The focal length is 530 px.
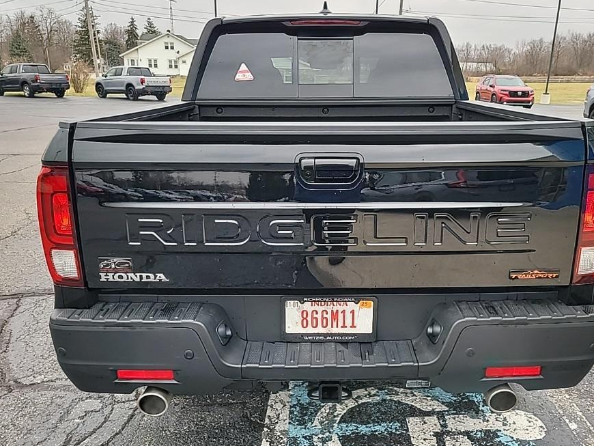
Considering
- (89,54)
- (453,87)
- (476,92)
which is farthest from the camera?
(89,54)

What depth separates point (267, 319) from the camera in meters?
2.31

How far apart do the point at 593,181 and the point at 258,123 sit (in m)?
1.36

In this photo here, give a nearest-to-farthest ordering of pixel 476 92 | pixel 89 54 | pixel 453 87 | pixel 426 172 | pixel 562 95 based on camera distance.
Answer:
pixel 426 172 < pixel 453 87 < pixel 476 92 < pixel 562 95 < pixel 89 54

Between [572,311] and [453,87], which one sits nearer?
[572,311]

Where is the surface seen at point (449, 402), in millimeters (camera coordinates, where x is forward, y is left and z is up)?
(3094, -899, -1057)

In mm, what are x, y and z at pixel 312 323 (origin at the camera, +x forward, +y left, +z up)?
(2297, -67, -433)

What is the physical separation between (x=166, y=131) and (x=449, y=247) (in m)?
1.20

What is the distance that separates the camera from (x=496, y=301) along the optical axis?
2.23 m

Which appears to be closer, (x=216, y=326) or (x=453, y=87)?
(x=216, y=326)

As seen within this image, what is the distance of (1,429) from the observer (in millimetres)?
2920

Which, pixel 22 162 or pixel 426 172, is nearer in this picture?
pixel 426 172

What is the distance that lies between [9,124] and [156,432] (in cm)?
1964

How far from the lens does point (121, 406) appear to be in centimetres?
311

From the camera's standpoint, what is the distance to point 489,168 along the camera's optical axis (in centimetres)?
206

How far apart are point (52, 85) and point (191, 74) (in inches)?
1319

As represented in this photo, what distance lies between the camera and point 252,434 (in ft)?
9.22

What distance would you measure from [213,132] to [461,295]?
1.23m

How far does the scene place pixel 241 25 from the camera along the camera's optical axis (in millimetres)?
3747

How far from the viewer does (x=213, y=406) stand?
3091 millimetres

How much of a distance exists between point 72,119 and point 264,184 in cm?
84

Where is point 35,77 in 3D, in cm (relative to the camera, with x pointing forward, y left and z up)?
(3384, 1613, 898)

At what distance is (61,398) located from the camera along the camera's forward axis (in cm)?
320
